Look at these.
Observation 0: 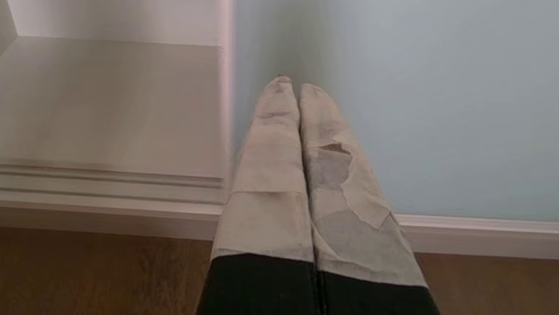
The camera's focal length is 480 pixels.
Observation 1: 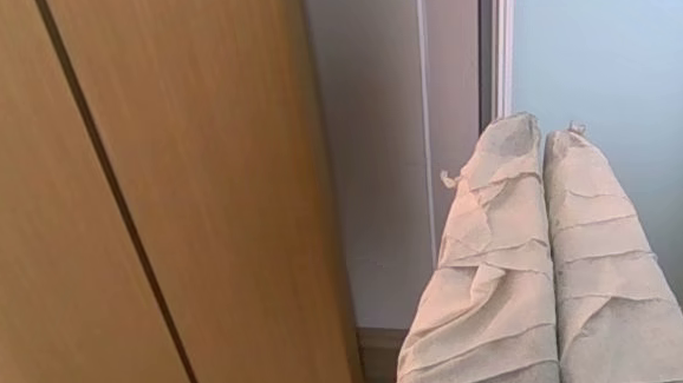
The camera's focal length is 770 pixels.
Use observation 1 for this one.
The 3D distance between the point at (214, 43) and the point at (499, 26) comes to 24.1 cm.
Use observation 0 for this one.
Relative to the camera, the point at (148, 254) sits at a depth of 84.3 cm.
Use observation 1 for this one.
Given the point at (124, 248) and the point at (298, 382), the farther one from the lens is the point at (298, 382).
